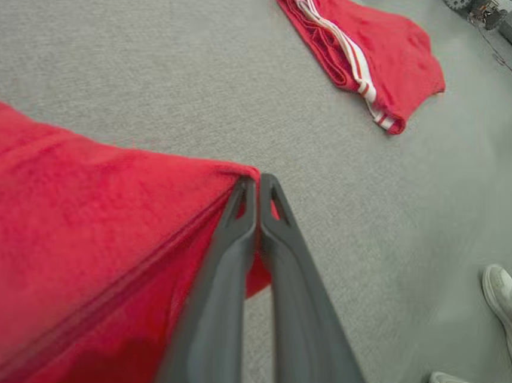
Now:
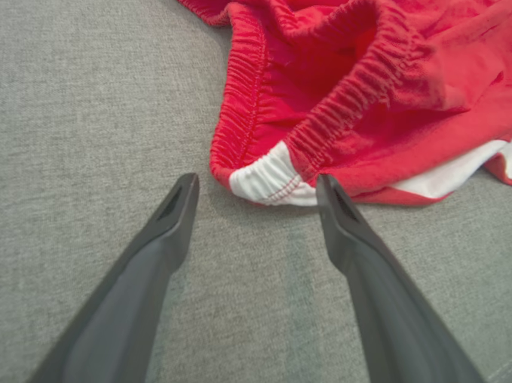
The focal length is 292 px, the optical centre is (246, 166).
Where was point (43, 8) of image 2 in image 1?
out of view
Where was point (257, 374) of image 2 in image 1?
out of view
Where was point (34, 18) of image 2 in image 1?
out of view
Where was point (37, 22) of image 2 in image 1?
out of view
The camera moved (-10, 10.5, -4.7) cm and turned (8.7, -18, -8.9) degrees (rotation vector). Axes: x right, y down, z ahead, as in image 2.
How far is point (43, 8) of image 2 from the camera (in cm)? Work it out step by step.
In image 1: out of view, so can't triangulate
Depth by eye ≈ 14.6 cm
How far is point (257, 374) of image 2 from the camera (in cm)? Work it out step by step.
In image 1: out of view, so can't triangulate
Depth by eye ≈ 9.9 cm
